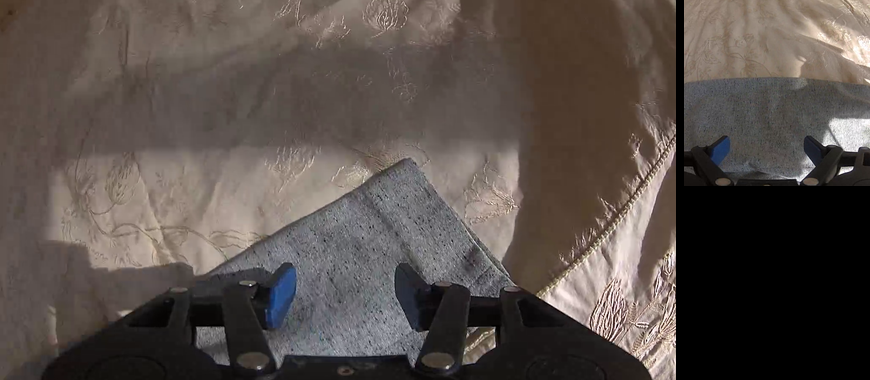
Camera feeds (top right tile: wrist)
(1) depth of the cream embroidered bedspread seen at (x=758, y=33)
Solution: 408 mm
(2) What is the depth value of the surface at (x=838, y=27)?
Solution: 396 mm
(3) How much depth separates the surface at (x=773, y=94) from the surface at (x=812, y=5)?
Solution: 196 mm
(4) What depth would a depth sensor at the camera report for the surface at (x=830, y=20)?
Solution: 416 mm
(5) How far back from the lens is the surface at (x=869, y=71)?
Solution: 314 mm
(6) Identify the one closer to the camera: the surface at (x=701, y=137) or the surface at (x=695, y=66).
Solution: the surface at (x=701, y=137)
